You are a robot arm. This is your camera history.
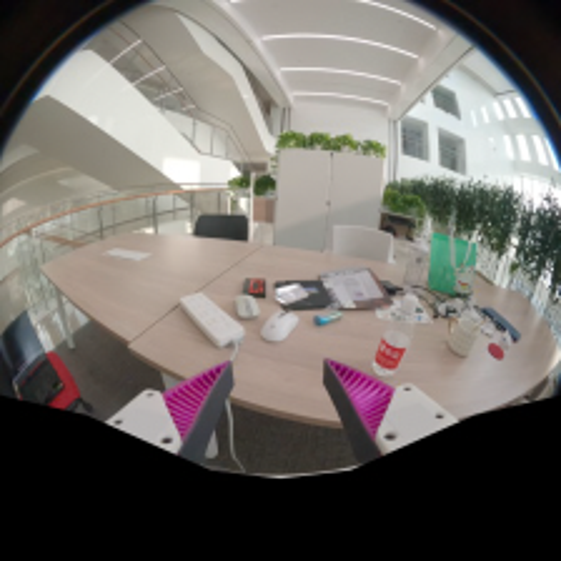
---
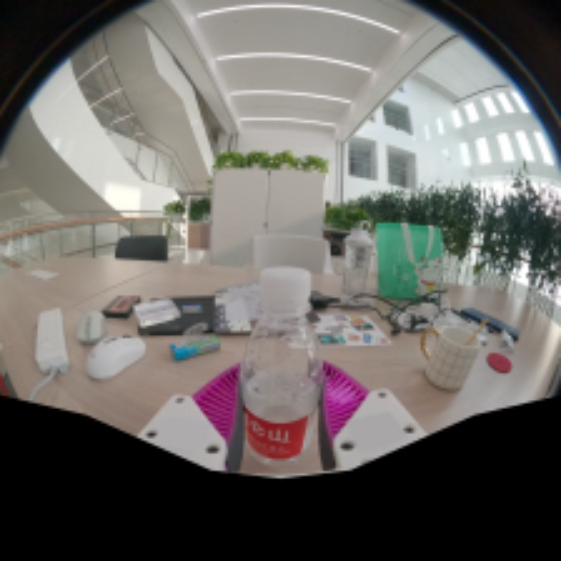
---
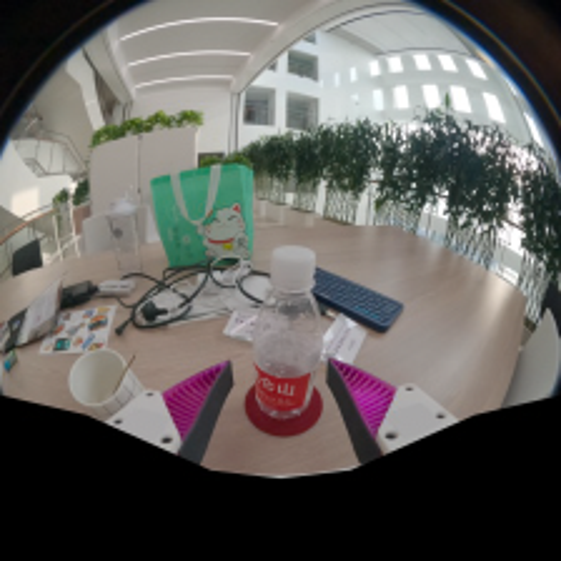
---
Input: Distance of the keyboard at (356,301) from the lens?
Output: 1.3 feet
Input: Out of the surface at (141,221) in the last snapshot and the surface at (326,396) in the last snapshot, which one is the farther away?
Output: the surface at (141,221) in the last snapshot
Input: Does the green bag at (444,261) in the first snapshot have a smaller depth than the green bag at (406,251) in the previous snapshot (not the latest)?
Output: no
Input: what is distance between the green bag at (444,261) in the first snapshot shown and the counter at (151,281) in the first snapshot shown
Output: 4.0 feet
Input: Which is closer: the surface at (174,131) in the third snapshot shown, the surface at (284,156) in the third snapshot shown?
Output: the surface at (174,131) in the third snapshot shown
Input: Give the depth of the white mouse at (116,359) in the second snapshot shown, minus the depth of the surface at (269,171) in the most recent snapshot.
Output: -11.7 feet
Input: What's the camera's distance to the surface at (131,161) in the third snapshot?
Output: 6.0 feet
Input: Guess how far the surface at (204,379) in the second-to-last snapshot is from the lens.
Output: 0.9 feet
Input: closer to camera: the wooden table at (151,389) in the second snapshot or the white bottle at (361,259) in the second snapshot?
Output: the wooden table
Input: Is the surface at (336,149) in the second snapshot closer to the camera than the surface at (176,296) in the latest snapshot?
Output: no
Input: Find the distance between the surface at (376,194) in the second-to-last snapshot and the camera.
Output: 13.5 feet
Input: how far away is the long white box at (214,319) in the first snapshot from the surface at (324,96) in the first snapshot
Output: 29.2 feet
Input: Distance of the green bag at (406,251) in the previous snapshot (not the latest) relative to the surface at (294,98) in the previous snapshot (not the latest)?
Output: 22.9 feet
